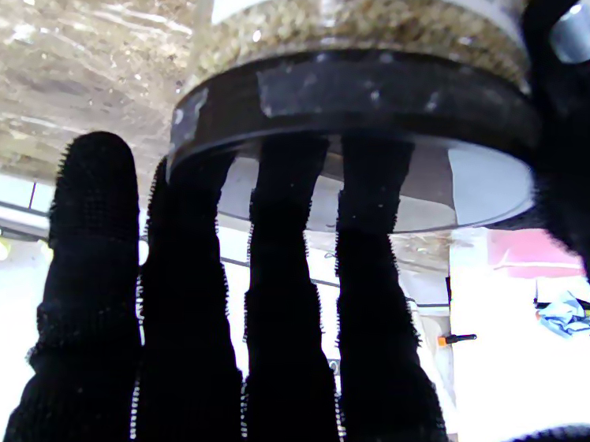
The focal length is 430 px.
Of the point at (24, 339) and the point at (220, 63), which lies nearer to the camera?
The point at (220, 63), by the look of it.

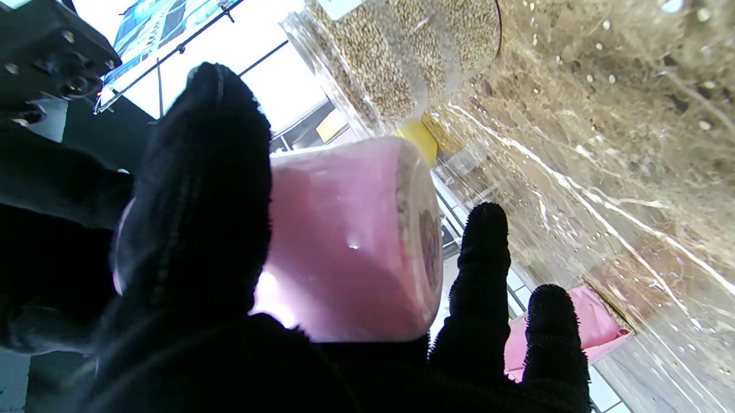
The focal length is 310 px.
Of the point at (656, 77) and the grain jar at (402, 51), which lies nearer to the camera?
The point at (656, 77), by the look of it.

